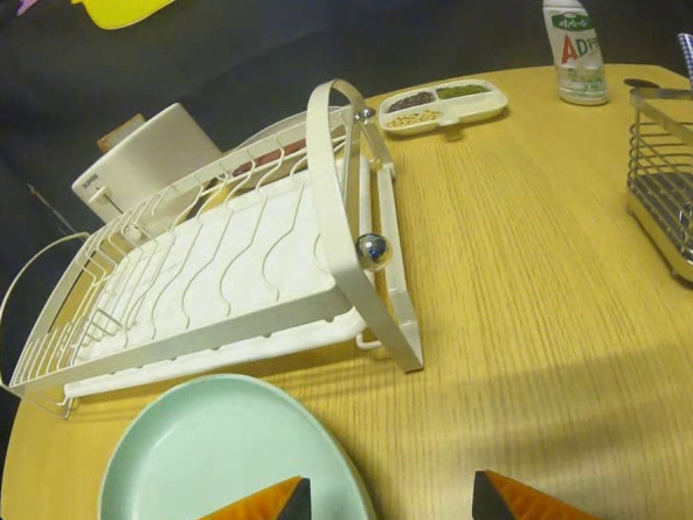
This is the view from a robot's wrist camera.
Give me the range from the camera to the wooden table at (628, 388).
13.5cm.
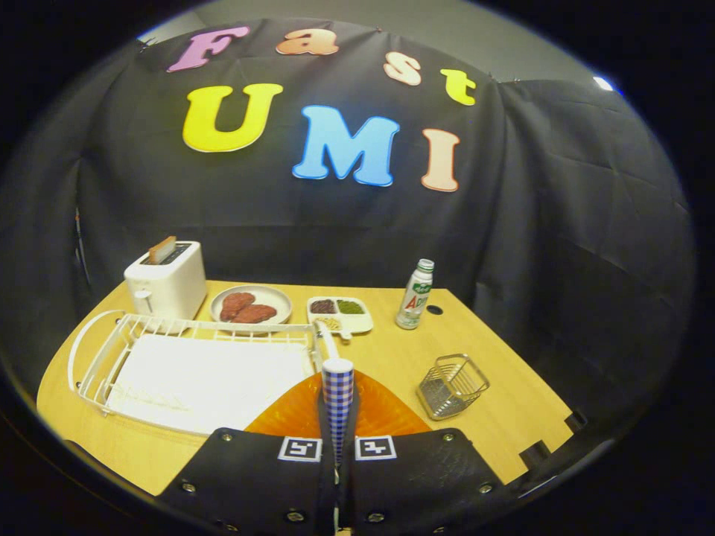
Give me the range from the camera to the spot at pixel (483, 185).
93.7cm.
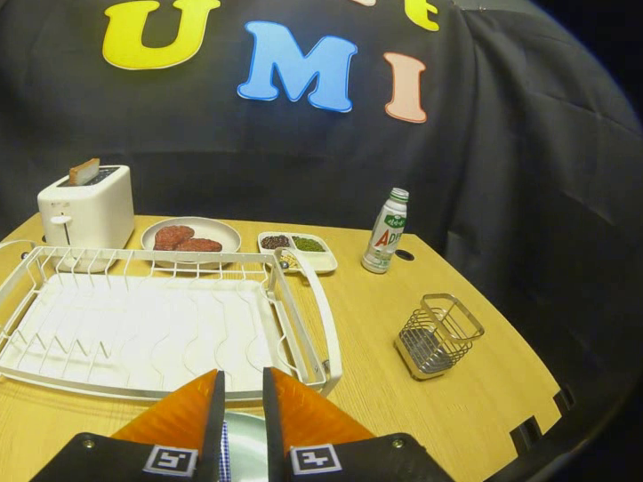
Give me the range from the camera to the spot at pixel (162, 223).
54.8cm.
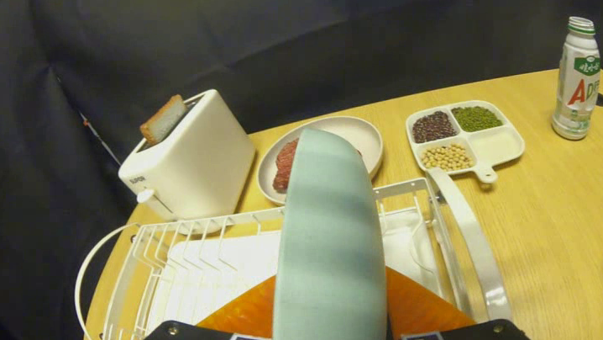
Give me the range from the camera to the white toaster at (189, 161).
33.8cm.
